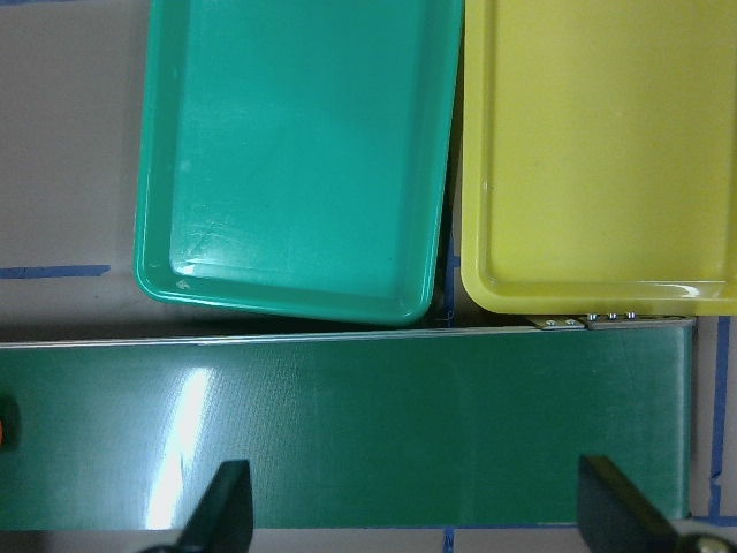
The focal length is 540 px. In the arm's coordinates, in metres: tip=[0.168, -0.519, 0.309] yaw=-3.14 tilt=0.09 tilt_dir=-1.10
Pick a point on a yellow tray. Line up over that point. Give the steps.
Yellow tray: at (600, 210)
Spot straight below the gripper: (401, 344)
Gap right in the image ≈ 0.170 m
Gap up in the image ≈ 0.102 m
Image right, in the arm's axes = (cos(yaw), sin(yaw)) = (cos(-3.14), sin(-3.14)) = (-1.000, -0.002)
Image up, in the arm's axes = (-sin(yaw), cos(yaw)) = (0.002, -1.000)
Move = gap right × image right + gap up × image up = 0.170 × (-1.000, -0.002) + 0.102 × (0.002, -1.000) = (-0.170, -0.102) m
Target = tip + move = (0.168, -0.519) + (-0.170, -0.102) = (-0.002, -0.621) m
Length of the move = √((-0.170)² + (-0.102)²) = 0.198 m
Lined up before the move (within 0.02 m)? 0.198 ≥ 0.02, so no
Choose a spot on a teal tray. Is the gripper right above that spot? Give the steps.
Teal tray: at (297, 114)
Spot straight below the gripper: (401, 344)
Gap right in the image ≈ -0.085 m
Gap up in the image ≈ 0.189 m
Image right, in the arm's axes = (cos(yaw), sin(yaw)) = (cos(-3.14), sin(-3.14)) = (-1.000, -0.002)
Image up, in the arm's axes = (-sin(yaw), cos(yaw)) = (0.002, -1.000)
Move = gap right × image right + gap up × image up = -0.085 × (-1.000, -0.002) + 0.189 × (0.002, -1.000) = (0.085, -0.189) m
Target = tip + move = (0.168, -0.519) + (0.085, -0.189) = (0.253, -0.708) m
Length of the move = √(0.085² + (-0.189)²) = 0.207 m
Lined up (within 0.02 m)? 0.207 ≥ 0.02, so no
